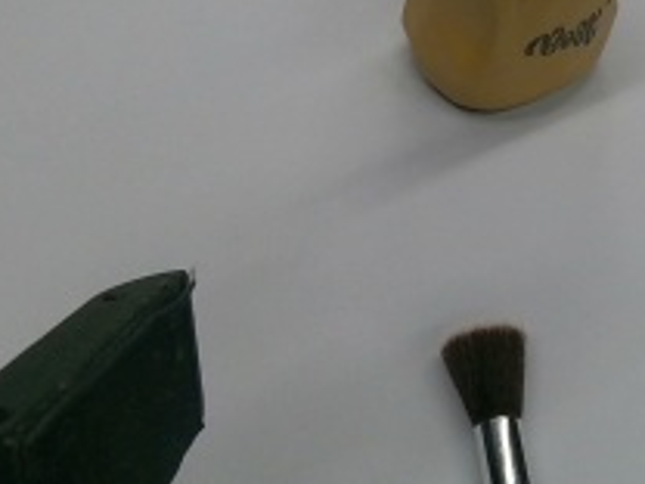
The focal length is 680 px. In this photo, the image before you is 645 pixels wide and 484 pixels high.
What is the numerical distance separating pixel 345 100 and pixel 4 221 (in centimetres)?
13.4

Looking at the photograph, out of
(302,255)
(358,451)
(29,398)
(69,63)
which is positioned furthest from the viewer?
(69,63)

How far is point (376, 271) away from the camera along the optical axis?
8.97 inches

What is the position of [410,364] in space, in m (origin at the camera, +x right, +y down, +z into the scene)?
(0.028, 0.038, 0.206)

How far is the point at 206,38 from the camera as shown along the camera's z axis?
31.1cm

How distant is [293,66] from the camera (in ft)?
0.963

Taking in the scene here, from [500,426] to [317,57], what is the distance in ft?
0.590

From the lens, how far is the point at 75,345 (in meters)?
0.078

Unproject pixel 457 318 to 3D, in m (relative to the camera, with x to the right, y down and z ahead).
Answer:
(0.044, 0.025, 0.213)

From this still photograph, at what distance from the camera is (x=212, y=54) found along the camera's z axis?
11.95 inches

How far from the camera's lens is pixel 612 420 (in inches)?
7.35

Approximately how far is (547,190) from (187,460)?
15.1cm

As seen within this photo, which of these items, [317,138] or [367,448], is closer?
[367,448]

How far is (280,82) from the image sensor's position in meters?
0.288

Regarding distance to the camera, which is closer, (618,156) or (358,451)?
(358,451)

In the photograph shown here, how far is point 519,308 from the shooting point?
21.2 cm

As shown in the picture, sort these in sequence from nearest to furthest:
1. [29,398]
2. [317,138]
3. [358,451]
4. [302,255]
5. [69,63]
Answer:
[29,398] → [358,451] → [302,255] → [317,138] → [69,63]

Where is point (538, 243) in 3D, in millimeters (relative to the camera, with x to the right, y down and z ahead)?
(75, 0, 226)

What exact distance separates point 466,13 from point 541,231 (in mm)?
81

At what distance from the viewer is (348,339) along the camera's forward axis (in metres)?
0.214

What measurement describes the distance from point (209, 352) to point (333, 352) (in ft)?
0.128

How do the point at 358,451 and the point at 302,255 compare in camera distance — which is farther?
the point at 302,255

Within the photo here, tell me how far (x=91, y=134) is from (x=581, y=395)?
0.209 meters
